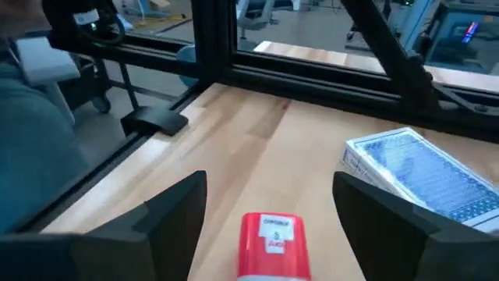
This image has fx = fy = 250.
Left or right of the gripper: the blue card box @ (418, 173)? right
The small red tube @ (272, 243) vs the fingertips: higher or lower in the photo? lower
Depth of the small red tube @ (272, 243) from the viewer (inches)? about 4.4 inches
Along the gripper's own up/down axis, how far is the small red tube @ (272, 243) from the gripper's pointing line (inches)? down by 1.0 inches
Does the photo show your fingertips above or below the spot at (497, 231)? above
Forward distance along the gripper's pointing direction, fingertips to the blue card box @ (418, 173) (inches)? about 2.2 inches
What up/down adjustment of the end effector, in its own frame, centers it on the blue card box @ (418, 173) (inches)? down by 1.0 inches
